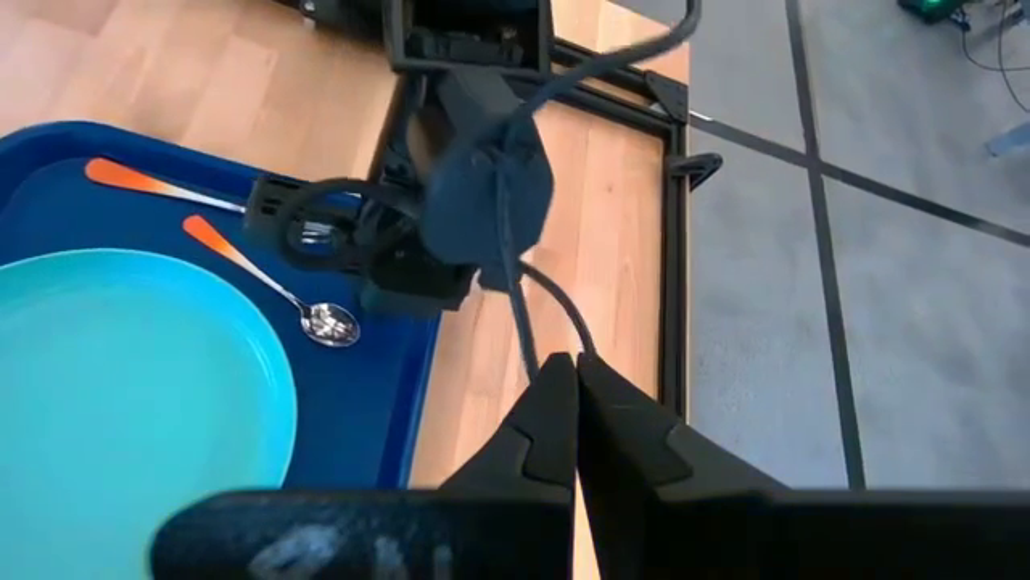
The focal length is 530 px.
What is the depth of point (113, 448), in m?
0.352
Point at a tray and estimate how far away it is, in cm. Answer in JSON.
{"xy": [362, 381], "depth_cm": 43.0}
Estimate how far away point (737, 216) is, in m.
1.701
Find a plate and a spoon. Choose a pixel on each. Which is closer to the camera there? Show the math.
Plate: pixel (148, 397), depth ≈ 36.9 cm
Spoon: pixel (330, 327), depth ≈ 43.3 cm
Depths: 36.9 < 43.3
Closer to the camera: plate
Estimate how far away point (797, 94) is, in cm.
204.9
